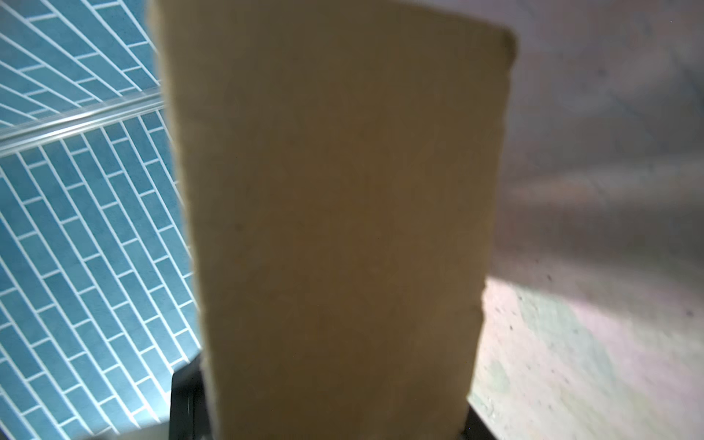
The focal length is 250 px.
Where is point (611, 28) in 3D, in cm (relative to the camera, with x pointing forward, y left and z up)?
(6.3, -6.4, 4.8)

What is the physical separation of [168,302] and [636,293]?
0.85 meters

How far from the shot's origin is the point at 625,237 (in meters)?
0.08

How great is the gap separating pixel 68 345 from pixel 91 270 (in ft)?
0.57

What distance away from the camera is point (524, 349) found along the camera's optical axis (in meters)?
0.14

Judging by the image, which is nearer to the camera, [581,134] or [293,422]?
[293,422]

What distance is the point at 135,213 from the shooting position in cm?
63.1

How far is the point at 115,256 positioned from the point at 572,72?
874mm

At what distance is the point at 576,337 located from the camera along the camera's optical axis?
0.11 metres

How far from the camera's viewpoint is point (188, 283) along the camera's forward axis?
0.67m

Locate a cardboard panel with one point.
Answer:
(343,209)

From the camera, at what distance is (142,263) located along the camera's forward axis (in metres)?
0.64

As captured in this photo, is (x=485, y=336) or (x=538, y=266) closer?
(x=538, y=266)

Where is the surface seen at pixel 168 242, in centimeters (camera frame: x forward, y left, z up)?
(65.5, 50.0, -3.1)

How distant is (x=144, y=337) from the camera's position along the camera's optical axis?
2.129 ft

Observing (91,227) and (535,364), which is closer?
(535,364)

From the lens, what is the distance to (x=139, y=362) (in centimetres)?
64.8
